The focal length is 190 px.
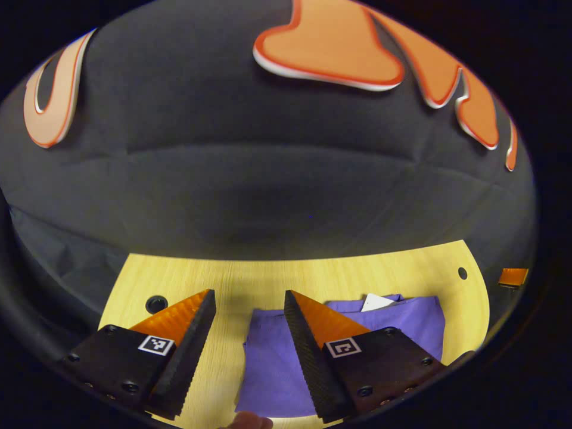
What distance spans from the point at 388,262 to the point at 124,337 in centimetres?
54.1

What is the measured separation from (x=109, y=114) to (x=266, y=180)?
8.69 inches

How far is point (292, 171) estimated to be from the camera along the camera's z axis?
0.723 feet

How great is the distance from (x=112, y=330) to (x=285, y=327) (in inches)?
12.28

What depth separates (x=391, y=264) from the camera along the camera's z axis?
443 mm

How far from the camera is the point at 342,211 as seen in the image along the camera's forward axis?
0.287 metres

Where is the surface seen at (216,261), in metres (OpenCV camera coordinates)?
(-0.160, 0.126, 0.414)

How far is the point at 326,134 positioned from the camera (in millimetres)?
184

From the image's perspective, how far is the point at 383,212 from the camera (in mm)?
299

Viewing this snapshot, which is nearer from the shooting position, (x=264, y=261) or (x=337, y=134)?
(x=337, y=134)

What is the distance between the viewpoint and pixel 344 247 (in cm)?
39.2

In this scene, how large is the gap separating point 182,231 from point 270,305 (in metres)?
0.235

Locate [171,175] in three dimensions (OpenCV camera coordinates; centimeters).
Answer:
(-14.1, -5.7, 20.3)

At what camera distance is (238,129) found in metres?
0.170

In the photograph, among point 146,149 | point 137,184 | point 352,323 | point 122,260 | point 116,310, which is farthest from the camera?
point 122,260

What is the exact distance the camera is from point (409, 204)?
0.286m

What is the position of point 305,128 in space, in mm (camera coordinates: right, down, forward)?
(23, -99, 176)

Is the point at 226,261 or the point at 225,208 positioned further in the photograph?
the point at 226,261

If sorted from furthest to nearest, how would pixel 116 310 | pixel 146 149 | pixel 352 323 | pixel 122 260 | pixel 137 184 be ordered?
pixel 122 260, pixel 116 310, pixel 137 184, pixel 146 149, pixel 352 323

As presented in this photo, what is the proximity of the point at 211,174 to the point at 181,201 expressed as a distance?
73 mm

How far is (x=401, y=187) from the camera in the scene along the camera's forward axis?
0.253 m

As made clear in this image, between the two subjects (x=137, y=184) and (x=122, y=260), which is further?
(x=122, y=260)

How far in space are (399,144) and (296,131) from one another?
132mm
